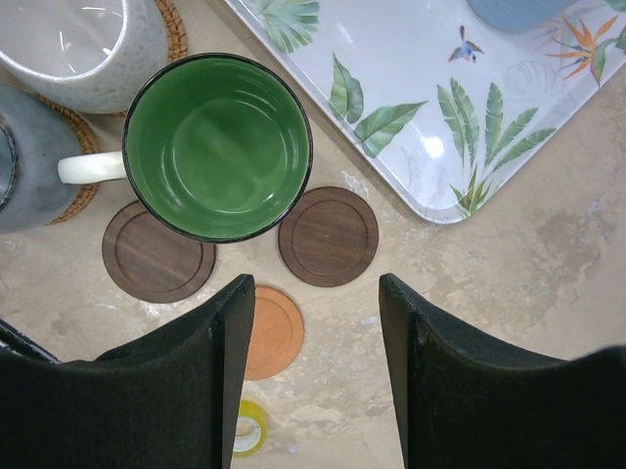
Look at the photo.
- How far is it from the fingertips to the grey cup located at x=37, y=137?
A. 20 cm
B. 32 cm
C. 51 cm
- A. 20 cm
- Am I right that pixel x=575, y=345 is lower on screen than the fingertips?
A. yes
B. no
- A. yes
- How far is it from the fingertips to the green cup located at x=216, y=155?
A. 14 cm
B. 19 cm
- B. 19 cm
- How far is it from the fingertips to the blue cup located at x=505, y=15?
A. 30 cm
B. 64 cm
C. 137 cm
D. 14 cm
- A. 30 cm
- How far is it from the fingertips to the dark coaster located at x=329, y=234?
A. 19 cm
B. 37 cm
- A. 19 cm
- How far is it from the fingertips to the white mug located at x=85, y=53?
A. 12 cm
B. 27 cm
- B. 27 cm
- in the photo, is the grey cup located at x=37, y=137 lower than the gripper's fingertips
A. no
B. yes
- A. no
